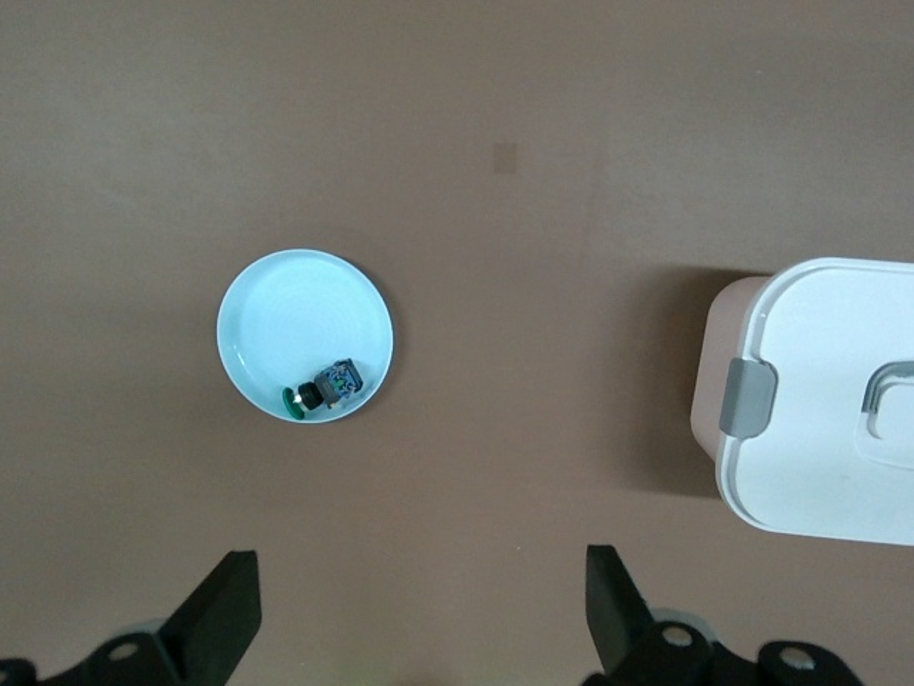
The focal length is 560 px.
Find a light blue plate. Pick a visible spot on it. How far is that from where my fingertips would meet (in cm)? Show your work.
Where the fingertips would meet: at (426, 558), depth ≈ 16.4 cm
Light blue plate: at (300, 310), depth ≈ 58.7 cm
Forward = object depth − fingertip depth = 58.7 − 16.4 = 42.3 cm
Right of the fingertips ≈ -16.0 cm
Down from the fingertips ≈ -10.3 cm
Total distance = √(forward² + right² + down²) = √(42.3² + (-16.0)² + (-10.3)²) = 46.4 cm
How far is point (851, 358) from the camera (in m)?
0.44
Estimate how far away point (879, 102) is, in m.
0.54
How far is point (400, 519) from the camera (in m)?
0.64
